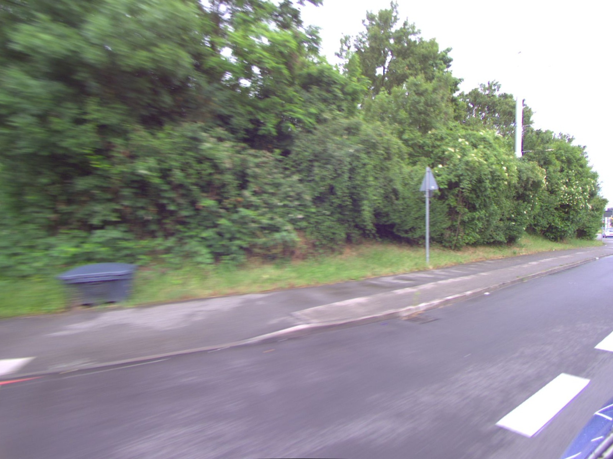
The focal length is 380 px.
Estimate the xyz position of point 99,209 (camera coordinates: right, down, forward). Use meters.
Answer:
(-4.63, -0.42, 8.45)

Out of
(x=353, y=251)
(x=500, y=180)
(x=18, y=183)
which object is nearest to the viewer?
(x=18, y=183)

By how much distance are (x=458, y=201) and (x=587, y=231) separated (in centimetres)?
2375

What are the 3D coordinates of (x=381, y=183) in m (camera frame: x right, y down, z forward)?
(2.44, -1.44, 12.45)

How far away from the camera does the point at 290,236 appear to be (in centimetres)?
930

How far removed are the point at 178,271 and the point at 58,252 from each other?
2.27 metres

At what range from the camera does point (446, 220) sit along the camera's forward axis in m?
16.2

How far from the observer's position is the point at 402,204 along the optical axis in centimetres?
1344

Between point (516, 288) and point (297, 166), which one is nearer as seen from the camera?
point (516, 288)

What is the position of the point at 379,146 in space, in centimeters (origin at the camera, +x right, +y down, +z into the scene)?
(203, -223, 1064)

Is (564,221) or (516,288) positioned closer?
(516,288)

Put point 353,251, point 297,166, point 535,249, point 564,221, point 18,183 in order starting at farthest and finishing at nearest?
point 564,221 → point 535,249 → point 353,251 → point 297,166 → point 18,183

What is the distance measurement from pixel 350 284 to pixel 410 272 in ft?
9.93

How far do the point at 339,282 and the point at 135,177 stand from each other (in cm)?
510

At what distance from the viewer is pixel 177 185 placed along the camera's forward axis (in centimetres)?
927

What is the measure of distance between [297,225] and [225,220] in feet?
6.68

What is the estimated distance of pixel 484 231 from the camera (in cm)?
1810

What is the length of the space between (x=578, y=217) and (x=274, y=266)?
2477cm

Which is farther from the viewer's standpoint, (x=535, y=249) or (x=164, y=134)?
(x=535, y=249)

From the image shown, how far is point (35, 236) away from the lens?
28.2 ft

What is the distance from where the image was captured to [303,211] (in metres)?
10.5

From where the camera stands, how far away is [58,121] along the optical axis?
24.4 feet

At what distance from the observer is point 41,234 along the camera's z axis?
848cm
